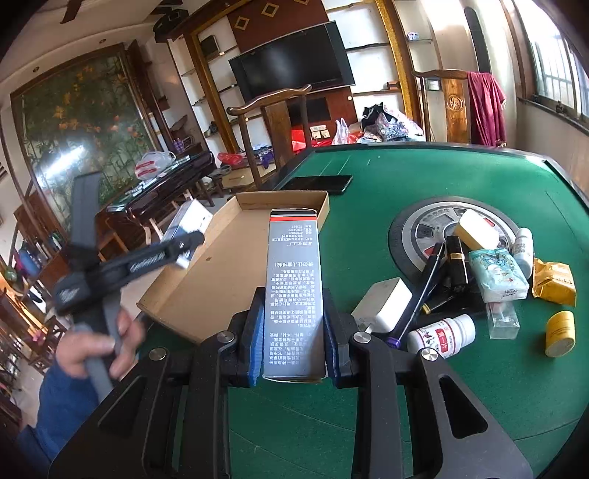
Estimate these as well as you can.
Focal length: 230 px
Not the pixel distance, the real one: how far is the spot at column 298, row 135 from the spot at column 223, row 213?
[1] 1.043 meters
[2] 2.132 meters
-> 2
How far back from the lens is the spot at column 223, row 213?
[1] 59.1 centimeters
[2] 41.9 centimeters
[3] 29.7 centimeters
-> 2
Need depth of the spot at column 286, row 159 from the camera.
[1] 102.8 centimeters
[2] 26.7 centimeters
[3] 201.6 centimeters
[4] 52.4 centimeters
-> 1
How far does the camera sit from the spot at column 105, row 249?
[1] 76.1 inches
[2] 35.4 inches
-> 1
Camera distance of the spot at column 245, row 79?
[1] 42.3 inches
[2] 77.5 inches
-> 2
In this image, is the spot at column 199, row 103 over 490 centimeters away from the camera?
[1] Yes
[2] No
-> 2
